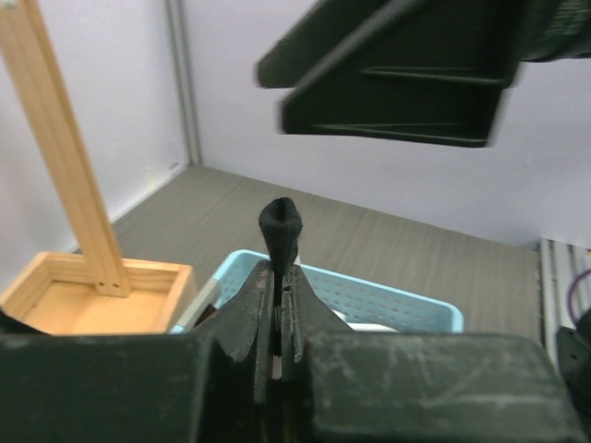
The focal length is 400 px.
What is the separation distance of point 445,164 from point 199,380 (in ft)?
2.378

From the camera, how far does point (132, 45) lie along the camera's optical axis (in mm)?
689

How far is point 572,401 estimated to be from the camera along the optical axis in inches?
17.80

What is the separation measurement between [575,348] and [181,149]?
787 mm

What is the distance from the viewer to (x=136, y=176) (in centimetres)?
78.2

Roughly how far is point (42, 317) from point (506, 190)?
0.743 metres

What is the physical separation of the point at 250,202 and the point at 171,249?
0.191 meters

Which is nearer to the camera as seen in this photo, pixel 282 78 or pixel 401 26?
pixel 401 26

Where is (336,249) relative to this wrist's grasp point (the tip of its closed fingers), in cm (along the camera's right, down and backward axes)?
(7.6, 2.9, -52.4)

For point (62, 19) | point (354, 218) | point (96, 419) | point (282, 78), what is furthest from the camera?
point (354, 218)

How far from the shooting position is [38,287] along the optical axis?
1.831ft

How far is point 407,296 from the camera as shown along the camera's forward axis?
1.576 feet

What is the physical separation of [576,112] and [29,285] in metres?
0.815

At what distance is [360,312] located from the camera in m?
0.518

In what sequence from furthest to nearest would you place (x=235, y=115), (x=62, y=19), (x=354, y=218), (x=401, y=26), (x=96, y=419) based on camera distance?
(x=235, y=115), (x=354, y=218), (x=62, y=19), (x=401, y=26), (x=96, y=419)

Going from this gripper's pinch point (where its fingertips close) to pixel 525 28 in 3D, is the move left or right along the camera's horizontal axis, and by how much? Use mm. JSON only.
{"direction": "right", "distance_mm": 82}

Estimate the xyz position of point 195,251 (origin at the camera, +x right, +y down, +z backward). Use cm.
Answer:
(-16.7, 5.0, -66.1)

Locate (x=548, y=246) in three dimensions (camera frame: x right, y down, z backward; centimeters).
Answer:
(42.8, 4.3, -68.5)

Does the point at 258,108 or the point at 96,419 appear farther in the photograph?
the point at 258,108

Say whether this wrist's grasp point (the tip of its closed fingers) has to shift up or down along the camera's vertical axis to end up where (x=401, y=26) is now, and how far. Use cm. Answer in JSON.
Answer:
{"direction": "up", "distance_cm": 8.6}

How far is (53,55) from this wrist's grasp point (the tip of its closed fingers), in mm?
372

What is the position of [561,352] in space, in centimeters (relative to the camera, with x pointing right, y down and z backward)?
(33.5, 16.4, -50.6)

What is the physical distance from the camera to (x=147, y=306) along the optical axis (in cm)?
55.6

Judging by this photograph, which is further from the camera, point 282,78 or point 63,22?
point 63,22

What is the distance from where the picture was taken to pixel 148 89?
752mm

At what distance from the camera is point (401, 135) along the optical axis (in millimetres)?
153

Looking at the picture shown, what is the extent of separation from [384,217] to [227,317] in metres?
0.687
